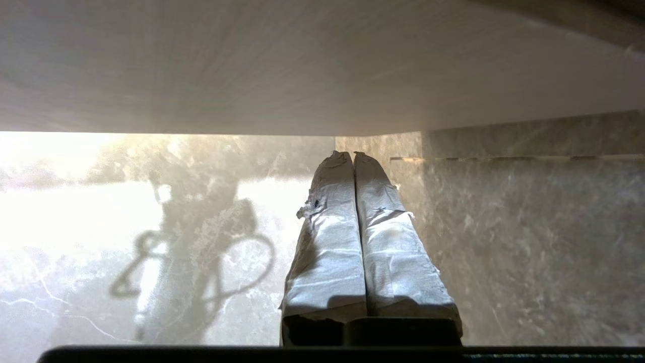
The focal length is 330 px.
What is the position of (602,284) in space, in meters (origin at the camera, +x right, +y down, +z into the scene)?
(0.208, 0.074, 0.239)

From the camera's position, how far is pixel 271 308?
54.3cm

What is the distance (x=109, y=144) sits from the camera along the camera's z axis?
1.396 ft

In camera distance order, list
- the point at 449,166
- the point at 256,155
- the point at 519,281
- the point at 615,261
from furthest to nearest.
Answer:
1. the point at 256,155
2. the point at 449,166
3. the point at 519,281
4. the point at 615,261

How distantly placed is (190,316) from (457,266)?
1.253 ft

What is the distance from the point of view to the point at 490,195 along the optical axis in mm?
313

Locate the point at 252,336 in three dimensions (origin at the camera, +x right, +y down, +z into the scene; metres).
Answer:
(-0.114, 0.246, 0.529)

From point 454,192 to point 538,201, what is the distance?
0.286ft

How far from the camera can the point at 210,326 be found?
497mm

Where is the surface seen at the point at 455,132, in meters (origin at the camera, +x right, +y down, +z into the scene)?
(0.140, -0.055, 0.342)

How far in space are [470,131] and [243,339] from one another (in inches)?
17.94

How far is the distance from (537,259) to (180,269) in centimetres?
44.2

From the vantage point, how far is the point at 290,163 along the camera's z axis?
548 mm

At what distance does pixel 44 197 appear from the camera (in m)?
0.396

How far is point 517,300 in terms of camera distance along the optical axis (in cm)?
29.7

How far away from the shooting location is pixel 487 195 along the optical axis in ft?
1.034

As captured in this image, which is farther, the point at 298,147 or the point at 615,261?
the point at 298,147

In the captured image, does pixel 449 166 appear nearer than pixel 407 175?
Yes

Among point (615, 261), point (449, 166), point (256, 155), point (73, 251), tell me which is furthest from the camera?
point (256, 155)

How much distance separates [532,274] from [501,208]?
62mm

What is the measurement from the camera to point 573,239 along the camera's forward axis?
0.253 meters

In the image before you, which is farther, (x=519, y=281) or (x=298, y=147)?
(x=298, y=147)

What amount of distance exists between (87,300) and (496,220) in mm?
499
